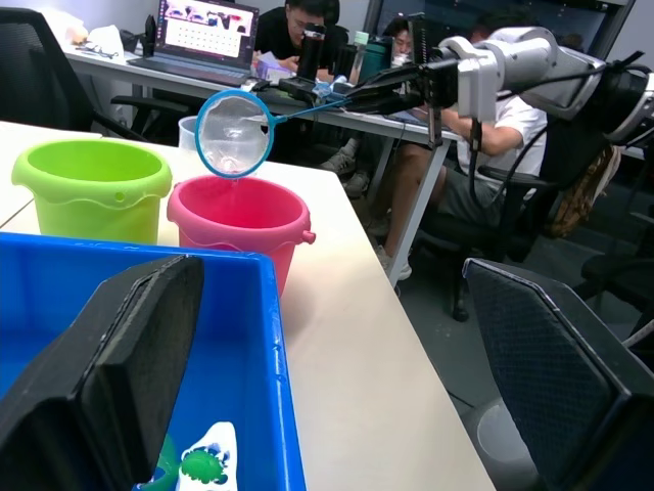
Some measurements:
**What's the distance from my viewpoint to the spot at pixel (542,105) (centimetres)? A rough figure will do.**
40 cm

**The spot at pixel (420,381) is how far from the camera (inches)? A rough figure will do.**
13 in

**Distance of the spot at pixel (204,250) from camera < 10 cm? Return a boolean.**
False

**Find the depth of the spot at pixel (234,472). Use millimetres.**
206 mm

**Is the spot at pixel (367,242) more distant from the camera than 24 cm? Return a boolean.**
True

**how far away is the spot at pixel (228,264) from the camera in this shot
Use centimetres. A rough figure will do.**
28 cm

